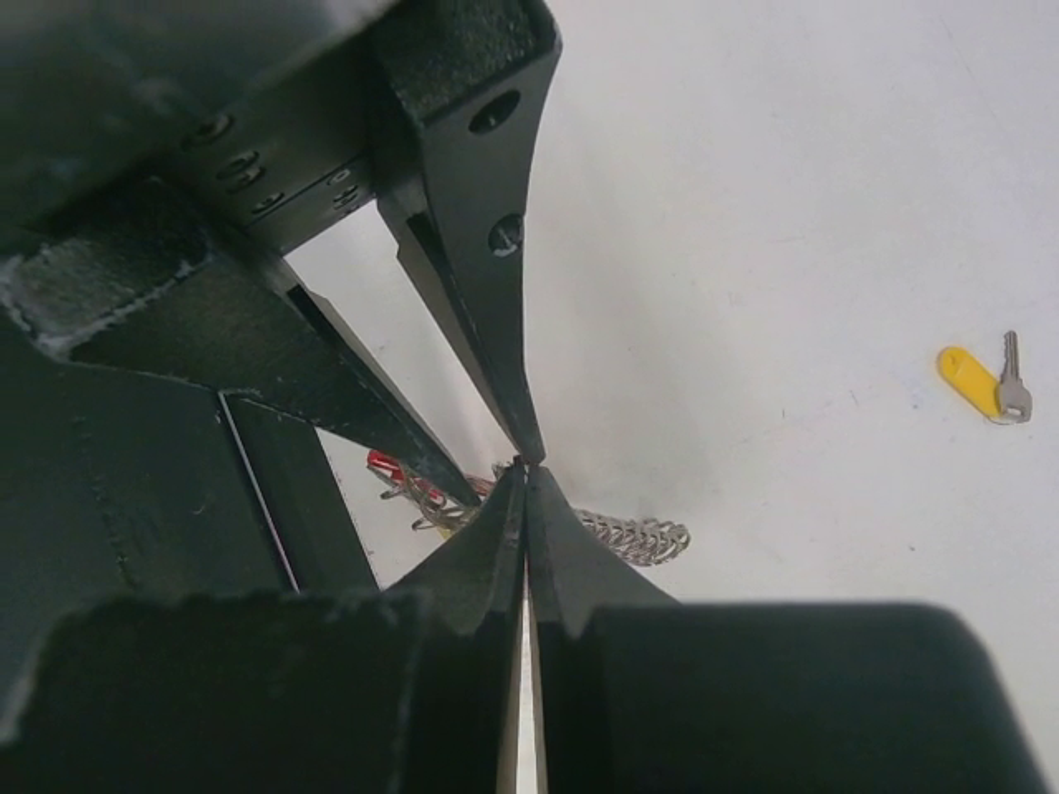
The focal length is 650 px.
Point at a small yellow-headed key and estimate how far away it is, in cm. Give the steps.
Location: (962, 371)
Endpoints: (941, 352), (1001, 407)
Size in the image = sqrt((1001 - 941)**2 + (407 - 352)**2) = 81 px
Physical size ~ 4.5 cm
Distance = focal length * physical size / size in the image = 650 * 4.5 / 81 = 36.1 cm
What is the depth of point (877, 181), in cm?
37.6
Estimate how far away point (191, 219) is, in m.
0.075
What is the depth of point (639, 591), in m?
0.079
